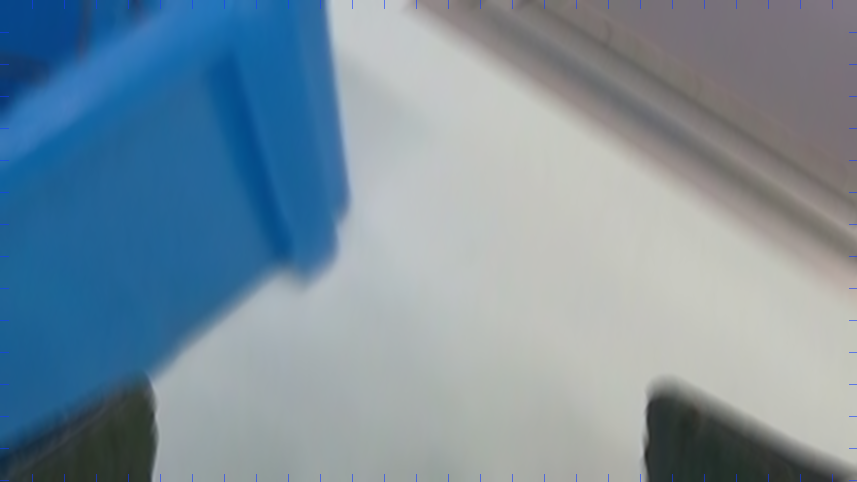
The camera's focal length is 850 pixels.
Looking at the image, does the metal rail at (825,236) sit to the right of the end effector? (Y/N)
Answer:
Y
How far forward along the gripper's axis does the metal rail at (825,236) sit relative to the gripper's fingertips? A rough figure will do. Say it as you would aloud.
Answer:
five inches
